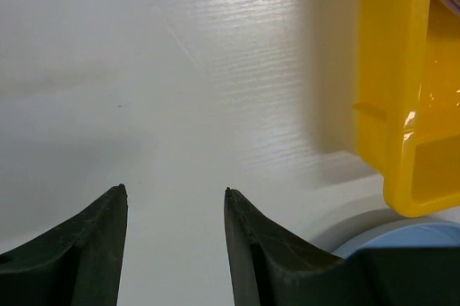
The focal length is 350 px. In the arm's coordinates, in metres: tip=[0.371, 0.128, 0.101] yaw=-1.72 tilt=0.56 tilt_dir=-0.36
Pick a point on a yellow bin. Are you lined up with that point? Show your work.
Yellow bin: at (416, 107)
Going straight down, the gripper lands at: (166, 137)
Error right in the picture ≈ 0.134 m
Error up in the picture ≈ 0.027 m
Picture right, in the arm's axes = (cos(yaw), sin(yaw)) = (cos(-1.72), sin(-1.72)) = (-0.149, -0.989)
Picture up, in the arm's axes = (-sin(yaw), cos(yaw)) = (0.989, -0.149)
Move = error right · picture right + error up · picture up = 0.134 · (-0.149, -0.989) + 0.027 · (0.989, -0.149) = (0.007, -0.137) m
New position = tip + move = (0.371, 0.128) + (0.007, -0.137) = (0.378, -0.009) m
Length of the move = √(0.007² + (-0.137)²) = 0.137 m
Lined up (within 0.02 m)? 0.137 ≥ 0.02, so no
